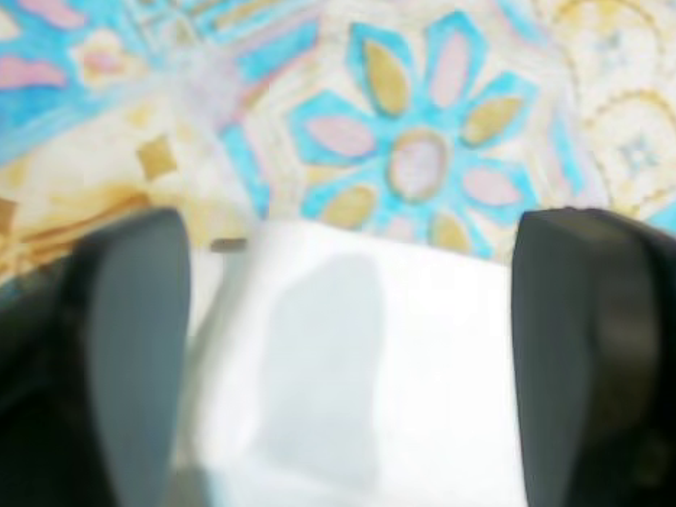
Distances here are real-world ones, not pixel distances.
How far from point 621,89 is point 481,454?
0.104 metres

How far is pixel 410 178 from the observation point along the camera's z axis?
188 mm

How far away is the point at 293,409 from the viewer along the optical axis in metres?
0.162

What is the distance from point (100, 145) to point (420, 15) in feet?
0.261

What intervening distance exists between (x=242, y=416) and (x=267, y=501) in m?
0.019

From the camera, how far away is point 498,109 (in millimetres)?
196

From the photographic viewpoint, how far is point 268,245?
0.561 feet

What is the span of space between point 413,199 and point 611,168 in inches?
2.29

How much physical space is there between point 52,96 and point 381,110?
71mm

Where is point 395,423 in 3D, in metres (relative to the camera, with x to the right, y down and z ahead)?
(0.013, 0.037, 0.168)

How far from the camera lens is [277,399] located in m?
0.162

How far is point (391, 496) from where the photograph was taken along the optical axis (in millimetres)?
168

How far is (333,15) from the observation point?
183 millimetres

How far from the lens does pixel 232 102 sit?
176 mm

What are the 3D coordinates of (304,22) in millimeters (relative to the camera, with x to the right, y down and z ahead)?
(-7, -51, 181)

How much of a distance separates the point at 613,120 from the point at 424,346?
0.278 ft

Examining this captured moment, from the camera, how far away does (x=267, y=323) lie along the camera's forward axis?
0.530 ft

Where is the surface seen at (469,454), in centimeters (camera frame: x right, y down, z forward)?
(3.0, 4.5, 17.2)
